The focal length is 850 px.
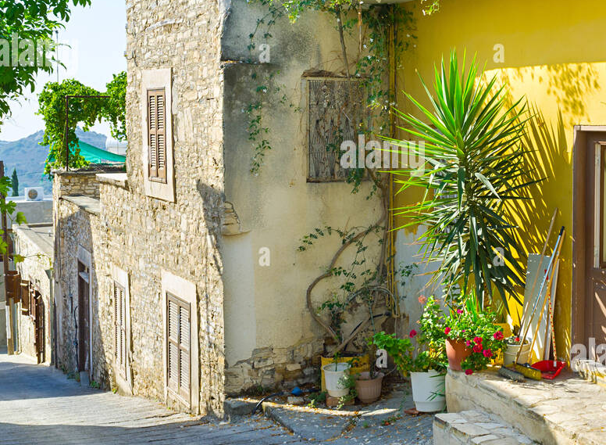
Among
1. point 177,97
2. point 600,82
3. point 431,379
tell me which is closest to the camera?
point 600,82

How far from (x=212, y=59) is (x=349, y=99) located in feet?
5.01

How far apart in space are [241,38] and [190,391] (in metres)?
4.05

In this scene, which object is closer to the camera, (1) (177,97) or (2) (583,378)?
(2) (583,378)

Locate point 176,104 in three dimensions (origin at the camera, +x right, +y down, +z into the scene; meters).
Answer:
(-1.48, -1.40, 10.15)

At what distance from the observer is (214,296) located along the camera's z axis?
9.23m

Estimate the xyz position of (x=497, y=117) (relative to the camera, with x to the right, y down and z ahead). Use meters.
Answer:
(1.81, -0.97, 7.74)

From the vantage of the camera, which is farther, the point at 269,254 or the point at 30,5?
the point at 269,254

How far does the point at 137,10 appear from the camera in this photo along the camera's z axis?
37.6ft

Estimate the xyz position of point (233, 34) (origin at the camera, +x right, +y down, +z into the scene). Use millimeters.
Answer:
(-711, -1946, 8799)

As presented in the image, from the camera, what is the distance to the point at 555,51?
6.90 meters

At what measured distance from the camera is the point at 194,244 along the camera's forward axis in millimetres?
9639

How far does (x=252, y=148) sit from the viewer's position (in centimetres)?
892

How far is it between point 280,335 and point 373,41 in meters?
3.38

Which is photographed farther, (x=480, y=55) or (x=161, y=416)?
(x=161, y=416)

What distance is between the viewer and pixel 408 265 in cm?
931

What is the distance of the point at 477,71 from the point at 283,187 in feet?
7.98

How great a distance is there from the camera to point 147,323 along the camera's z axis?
11.6 metres

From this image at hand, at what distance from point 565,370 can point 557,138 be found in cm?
198

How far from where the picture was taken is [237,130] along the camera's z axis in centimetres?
885

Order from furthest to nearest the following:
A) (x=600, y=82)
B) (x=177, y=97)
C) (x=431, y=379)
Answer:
(x=177, y=97), (x=431, y=379), (x=600, y=82)

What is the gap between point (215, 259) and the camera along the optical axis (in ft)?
29.9

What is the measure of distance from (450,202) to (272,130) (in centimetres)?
241
